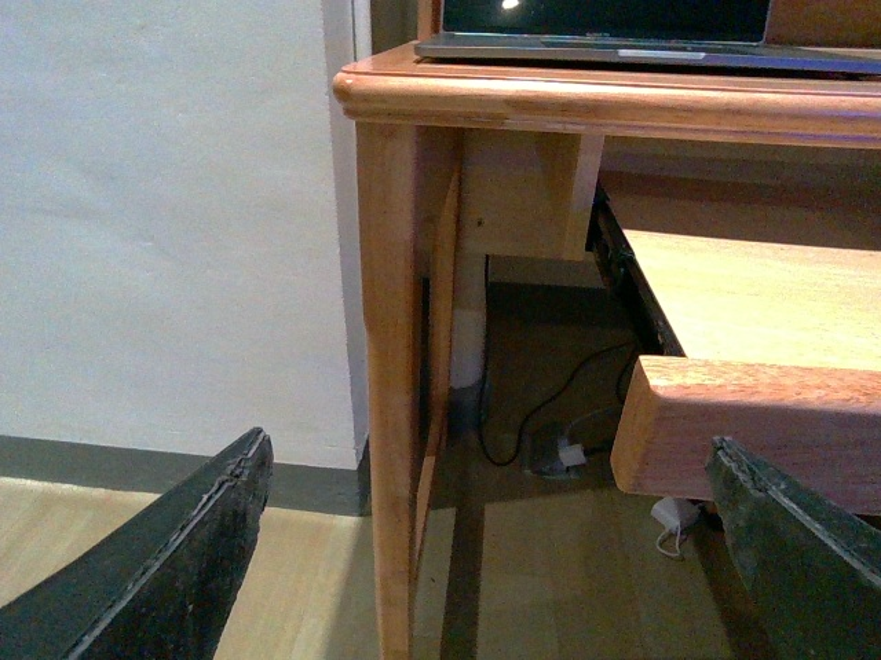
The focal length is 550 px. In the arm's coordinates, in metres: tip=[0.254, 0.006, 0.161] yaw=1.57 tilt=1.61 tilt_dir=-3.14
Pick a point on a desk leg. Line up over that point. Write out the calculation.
Desk leg: pixel (393, 413)
Where the gripper would land: (473, 610)
Gap right in the picture ≈ -0.039 m
Gap up in the picture ≈ 0.276 m
Picture right, in the arm's axes = (cos(yaw), sin(yaw)) = (cos(1.57), sin(1.57)) = (0.001, 1.000)
Picture up, in the arm's axes = (-sin(yaw), cos(yaw)) = (-1.000, 0.001)
Move = gap right · picture right + gap up · picture up = -0.039 · (0.001, 1.000) + 0.276 · (-1.000, 0.001) = (-0.276, -0.039) m
Goal = tip + move = (0.254, 0.006) + (-0.276, -0.039) = (-0.022, -0.033) m
Distance to move = √((-0.276)² + (-0.039)²) = 0.279 m
Lined up before moving (within 0.02 m)? 0.279 ≥ 0.02, so no
